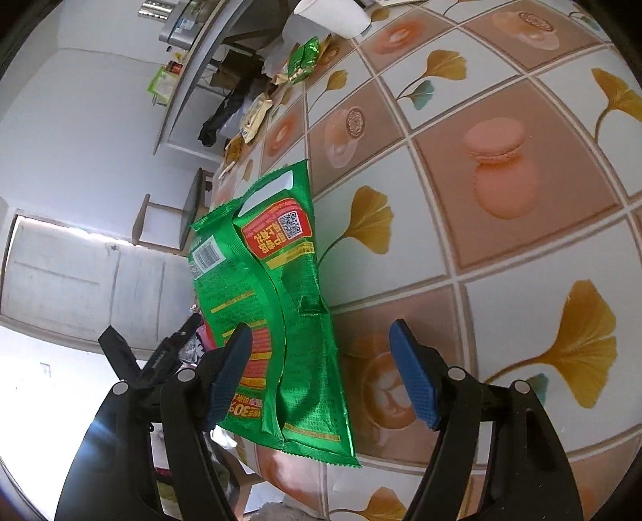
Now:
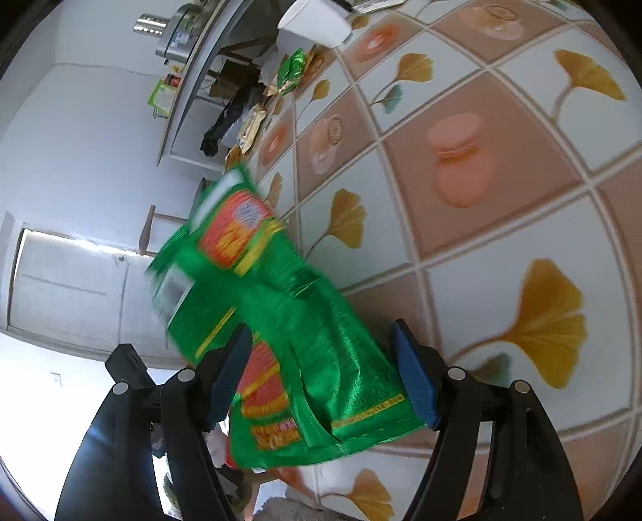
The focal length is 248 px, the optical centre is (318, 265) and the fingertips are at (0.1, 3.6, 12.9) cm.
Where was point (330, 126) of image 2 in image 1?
[349, 118]
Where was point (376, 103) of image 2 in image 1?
[404, 98]
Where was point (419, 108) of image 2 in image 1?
[454, 108]
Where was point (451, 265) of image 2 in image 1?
[491, 280]
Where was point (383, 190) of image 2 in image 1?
[415, 191]
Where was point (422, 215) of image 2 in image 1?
[459, 223]
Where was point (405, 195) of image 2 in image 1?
[439, 200]
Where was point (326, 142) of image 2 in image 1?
[345, 134]
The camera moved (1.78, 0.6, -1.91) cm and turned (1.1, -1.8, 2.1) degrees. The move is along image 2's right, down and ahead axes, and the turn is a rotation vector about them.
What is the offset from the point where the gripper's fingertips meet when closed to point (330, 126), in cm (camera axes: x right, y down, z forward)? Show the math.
In image 1: (349, 118)
Lens distortion: too large to triangulate
Depth by eye ≈ 22.1 cm
Right of the camera ≈ 1.2 cm
Down from the camera ≈ -13.9 cm
Offset = (right, down, depth) - fingertips = (1.2, -13.9, 22.1) - (0.1, 3.6, 12.9) = (1.1, -17.5, 9.2) cm
Is that point where the fingertips would close? no
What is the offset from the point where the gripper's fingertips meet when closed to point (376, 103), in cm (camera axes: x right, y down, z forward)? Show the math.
In image 1: (404, 98)
Lens distortion: too large to triangulate
Depth by eye ≈ 17.3 cm
Right of the camera ≈ 5.0 cm
Down from the camera ≈ -13.7 cm
Offset = (right, down, depth) - fingertips = (5.0, -13.7, 17.3) - (0.1, 3.6, 12.9) = (4.9, -17.3, 4.4) cm
Is that point where the fingertips would close? no
